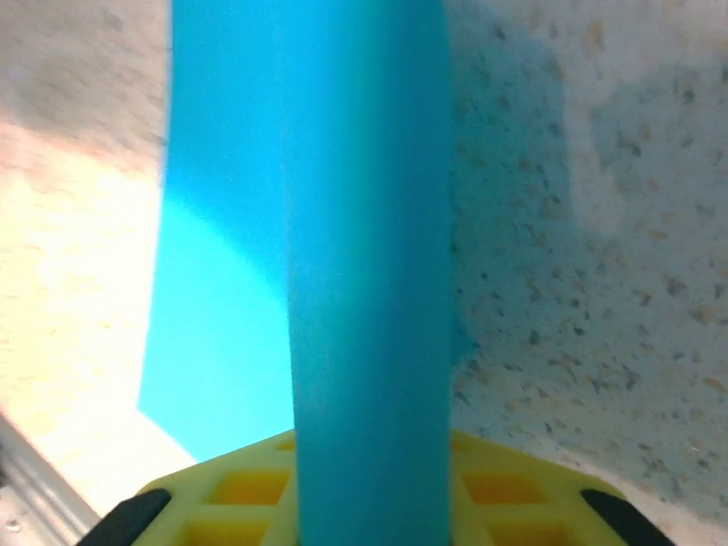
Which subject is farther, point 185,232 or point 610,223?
point 185,232

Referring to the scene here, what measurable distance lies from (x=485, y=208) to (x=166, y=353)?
0.137 metres

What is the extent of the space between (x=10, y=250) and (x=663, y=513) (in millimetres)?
287

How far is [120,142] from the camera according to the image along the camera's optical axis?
153 millimetres

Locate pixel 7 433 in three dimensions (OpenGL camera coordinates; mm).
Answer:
(-253, -110, -311)

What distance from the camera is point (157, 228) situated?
0.507 feet

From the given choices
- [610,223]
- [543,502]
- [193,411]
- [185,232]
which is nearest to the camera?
[543,502]

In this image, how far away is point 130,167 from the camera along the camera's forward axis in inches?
6.06

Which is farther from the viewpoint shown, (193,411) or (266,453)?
(193,411)

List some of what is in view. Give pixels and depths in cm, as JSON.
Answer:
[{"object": "sheet", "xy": [364, 228], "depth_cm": 4.9}]

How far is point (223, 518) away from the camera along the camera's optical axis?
56mm

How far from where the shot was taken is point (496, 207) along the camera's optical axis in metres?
0.091

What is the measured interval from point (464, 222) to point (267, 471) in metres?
0.062

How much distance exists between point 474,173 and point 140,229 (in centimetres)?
12.5

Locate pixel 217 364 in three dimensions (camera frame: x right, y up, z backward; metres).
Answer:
(-0.052, -0.031, -0.157)

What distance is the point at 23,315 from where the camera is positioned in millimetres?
240

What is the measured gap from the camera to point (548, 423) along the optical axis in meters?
0.097

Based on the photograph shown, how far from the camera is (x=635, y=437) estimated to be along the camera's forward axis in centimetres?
8.8
